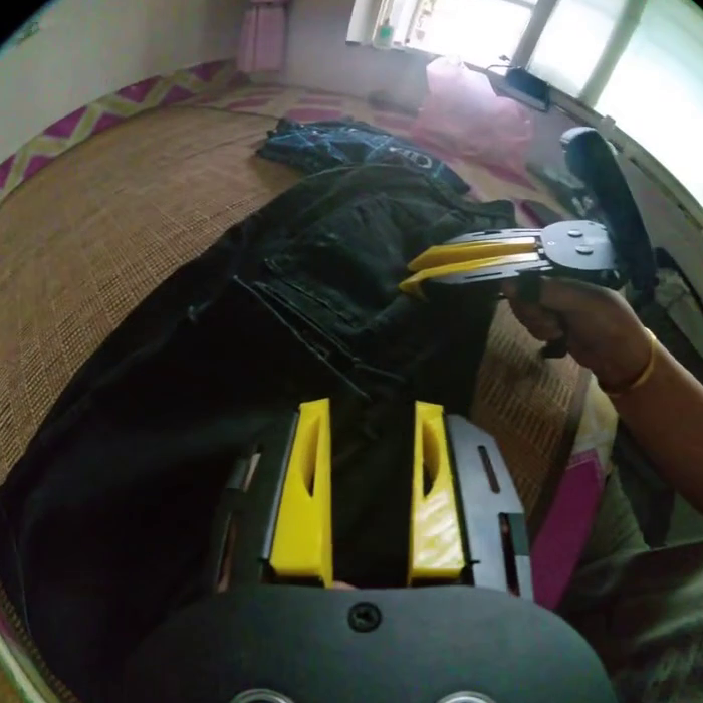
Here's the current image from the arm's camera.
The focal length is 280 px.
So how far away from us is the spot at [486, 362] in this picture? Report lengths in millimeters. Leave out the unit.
314
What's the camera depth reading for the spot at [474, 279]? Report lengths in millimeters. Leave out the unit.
249
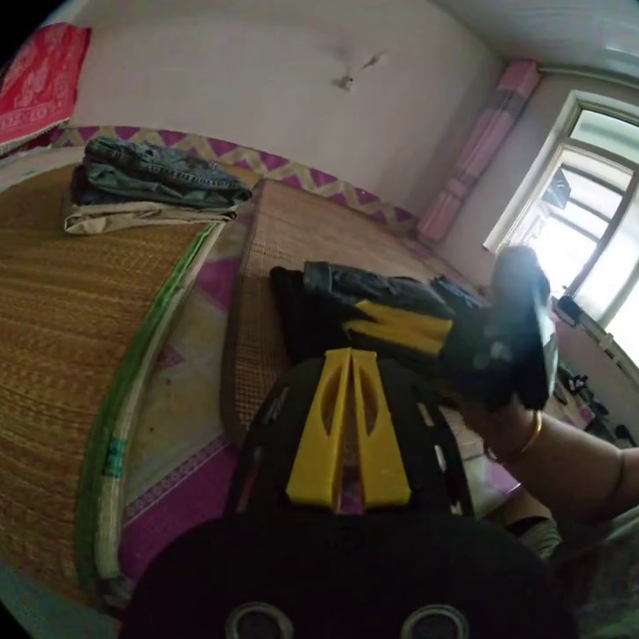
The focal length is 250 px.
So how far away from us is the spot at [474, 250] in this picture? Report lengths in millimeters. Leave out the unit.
1905
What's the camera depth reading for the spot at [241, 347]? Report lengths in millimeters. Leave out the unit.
352
